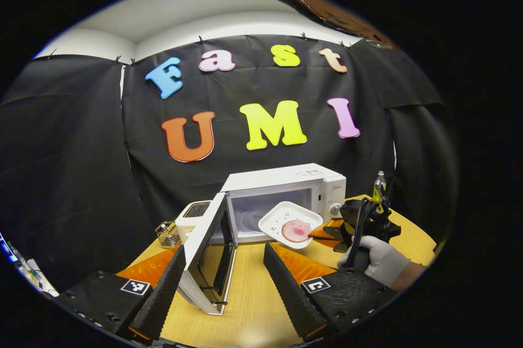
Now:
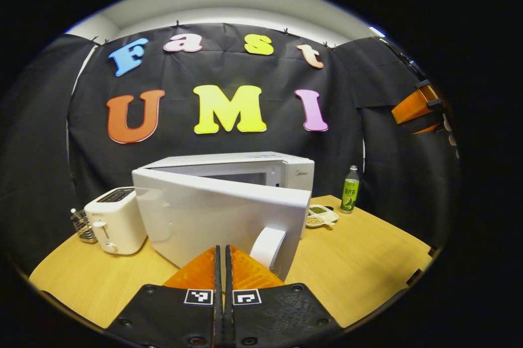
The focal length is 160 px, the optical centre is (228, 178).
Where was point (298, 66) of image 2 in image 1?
[326, 74]
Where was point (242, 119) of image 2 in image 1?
[285, 134]
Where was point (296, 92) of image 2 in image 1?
[329, 101]
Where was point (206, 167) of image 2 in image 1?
[268, 188]
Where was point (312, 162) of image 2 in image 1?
[344, 178]
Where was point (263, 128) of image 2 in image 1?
[304, 139]
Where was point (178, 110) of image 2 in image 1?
[230, 130]
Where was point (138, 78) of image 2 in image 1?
[185, 100]
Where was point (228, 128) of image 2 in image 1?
[275, 142]
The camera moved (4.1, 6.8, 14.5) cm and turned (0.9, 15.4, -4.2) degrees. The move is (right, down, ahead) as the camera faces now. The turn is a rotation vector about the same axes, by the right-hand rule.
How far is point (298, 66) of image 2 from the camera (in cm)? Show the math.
Same point in image 1: (326, 74)
Lens distortion: too large to triangulate
Depth by eye ≈ 67.8 cm
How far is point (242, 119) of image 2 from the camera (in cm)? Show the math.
Same point in image 1: (285, 134)
Lens distortion: too large to triangulate
Depth by eye ≈ 69.8 cm
